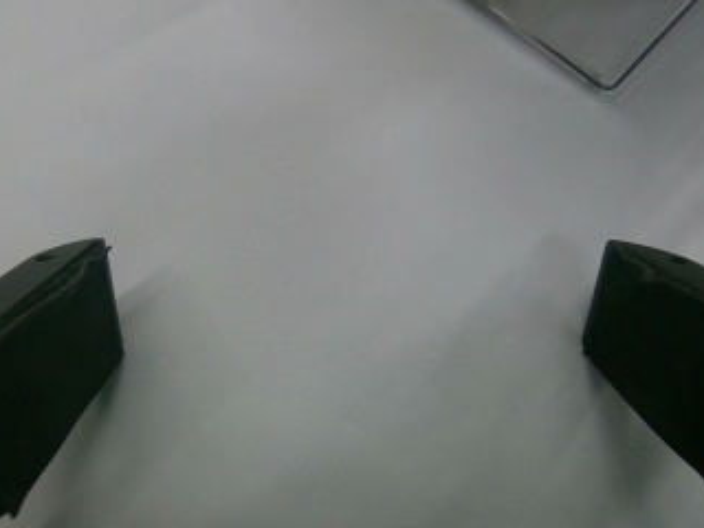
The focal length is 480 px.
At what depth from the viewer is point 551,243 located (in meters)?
0.111

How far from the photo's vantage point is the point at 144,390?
3.36 inches

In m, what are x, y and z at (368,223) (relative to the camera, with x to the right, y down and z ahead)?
(0.004, -0.009, 0.110)

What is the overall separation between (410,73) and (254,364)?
8.5cm

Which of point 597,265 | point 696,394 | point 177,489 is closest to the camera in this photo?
point 696,394

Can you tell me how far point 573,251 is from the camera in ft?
0.363

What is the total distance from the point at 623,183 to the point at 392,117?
58 mm

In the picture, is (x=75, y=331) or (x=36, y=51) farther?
(x=36, y=51)

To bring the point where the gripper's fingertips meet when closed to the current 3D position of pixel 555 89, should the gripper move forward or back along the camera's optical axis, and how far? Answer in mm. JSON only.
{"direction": "forward", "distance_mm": 21}

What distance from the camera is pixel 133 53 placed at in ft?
0.411

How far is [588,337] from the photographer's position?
0.095 metres

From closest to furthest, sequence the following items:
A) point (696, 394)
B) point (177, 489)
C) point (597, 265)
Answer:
point (696, 394)
point (177, 489)
point (597, 265)

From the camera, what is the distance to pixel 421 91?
0.126 meters

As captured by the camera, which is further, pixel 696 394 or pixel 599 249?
pixel 599 249

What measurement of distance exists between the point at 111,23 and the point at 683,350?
149 millimetres

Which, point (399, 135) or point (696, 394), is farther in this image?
point (399, 135)

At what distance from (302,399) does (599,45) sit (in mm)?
123

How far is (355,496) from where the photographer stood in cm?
8.8

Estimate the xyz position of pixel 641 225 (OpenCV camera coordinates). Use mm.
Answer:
(66, -9, 113)

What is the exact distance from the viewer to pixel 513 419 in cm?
9.6

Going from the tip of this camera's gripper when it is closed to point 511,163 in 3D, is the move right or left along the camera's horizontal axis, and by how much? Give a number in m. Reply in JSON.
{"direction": "right", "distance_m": 0.041}

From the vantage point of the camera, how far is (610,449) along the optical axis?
82mm

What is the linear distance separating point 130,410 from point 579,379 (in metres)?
0.086

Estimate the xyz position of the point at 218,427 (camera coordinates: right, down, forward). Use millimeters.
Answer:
(-26, 32, 91)

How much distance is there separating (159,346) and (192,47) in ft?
0.275

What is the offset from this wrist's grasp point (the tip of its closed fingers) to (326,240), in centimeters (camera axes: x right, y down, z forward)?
(-0.4, -0.1, 0.0)

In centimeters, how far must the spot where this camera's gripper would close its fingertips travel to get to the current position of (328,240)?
0.3
